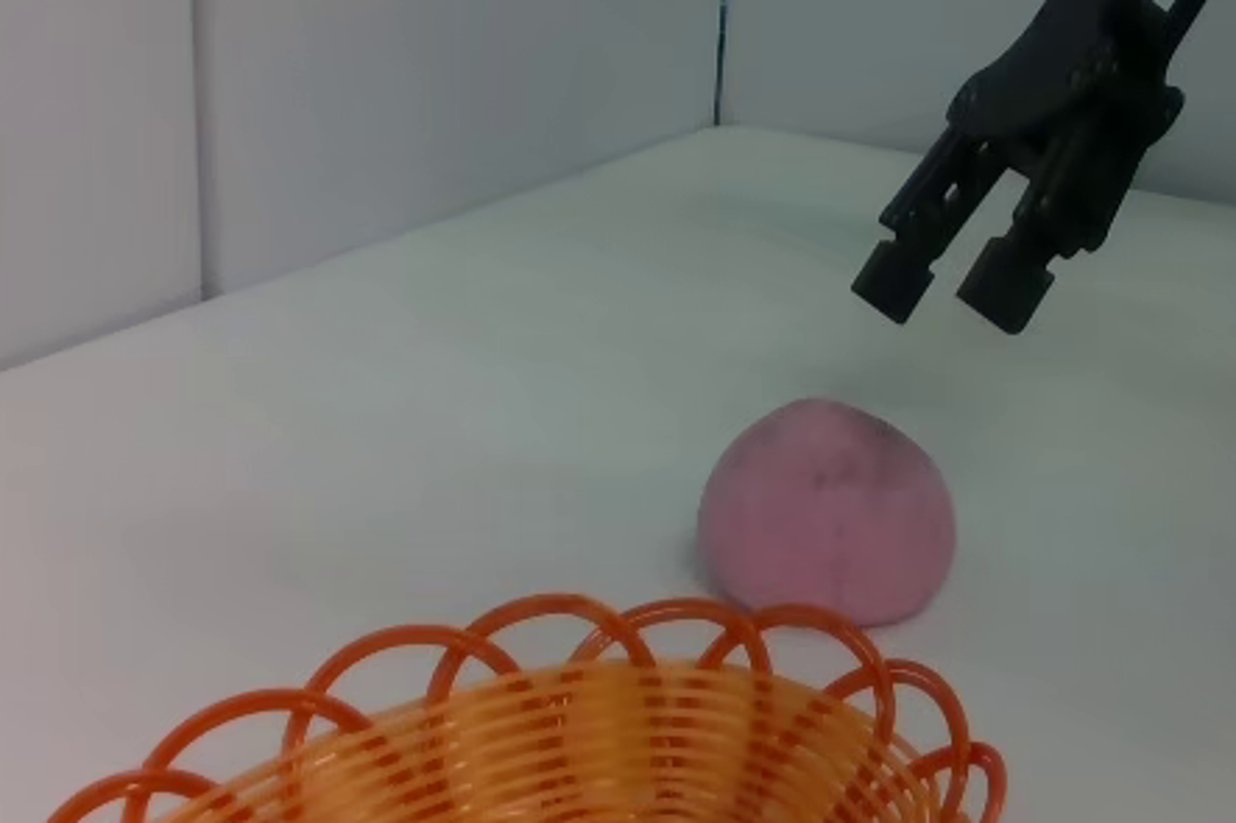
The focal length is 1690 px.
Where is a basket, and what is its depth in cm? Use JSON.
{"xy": [623, 790], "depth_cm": 31.7}
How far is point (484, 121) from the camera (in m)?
0.739
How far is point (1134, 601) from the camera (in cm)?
43.6
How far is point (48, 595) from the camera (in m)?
0.408
